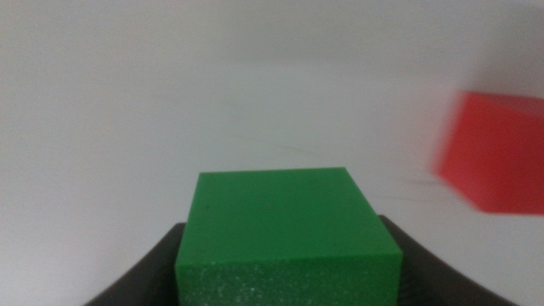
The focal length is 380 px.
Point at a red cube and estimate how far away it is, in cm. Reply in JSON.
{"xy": [491, 162], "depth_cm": 17.4}
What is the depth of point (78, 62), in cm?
18.7
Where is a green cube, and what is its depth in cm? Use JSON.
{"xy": [287, 242], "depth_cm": 8.5}
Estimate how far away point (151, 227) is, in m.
0.220
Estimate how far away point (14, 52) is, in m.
0.181
